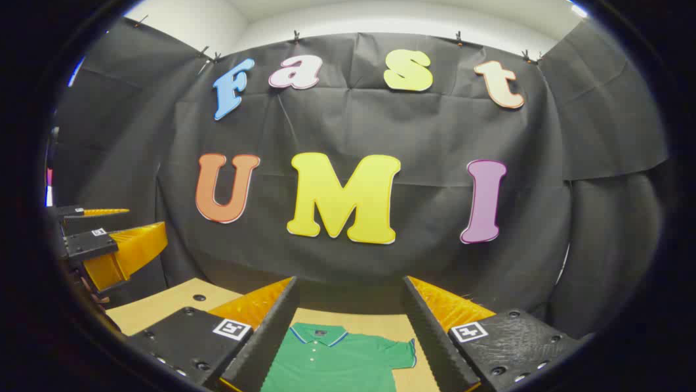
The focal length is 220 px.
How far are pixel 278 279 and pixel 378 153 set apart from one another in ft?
1.963

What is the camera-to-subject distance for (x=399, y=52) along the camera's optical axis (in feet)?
2.301

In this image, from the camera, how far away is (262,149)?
2.325ft

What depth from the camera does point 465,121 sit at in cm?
63.5

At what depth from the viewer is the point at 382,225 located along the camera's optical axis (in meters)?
0.636

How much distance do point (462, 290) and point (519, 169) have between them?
55.3 centimetres

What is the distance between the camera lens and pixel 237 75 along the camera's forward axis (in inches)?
30.27

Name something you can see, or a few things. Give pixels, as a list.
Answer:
- shirt (326, 371)

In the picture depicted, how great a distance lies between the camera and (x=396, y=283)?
62.9 cm

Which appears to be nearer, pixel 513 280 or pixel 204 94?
pixel 513 280

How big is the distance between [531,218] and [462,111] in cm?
53.7

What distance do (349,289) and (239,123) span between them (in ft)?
2.733

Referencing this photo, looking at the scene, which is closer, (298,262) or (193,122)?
(298,262)

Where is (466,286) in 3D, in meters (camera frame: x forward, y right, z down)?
(0.618, 0.432, 0.387)

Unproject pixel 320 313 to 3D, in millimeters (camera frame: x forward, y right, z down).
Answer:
(668, -106, 502)

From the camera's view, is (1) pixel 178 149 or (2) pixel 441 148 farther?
(1) pixel 178 149

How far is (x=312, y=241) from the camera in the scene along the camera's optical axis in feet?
2.157

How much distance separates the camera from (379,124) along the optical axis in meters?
0.678
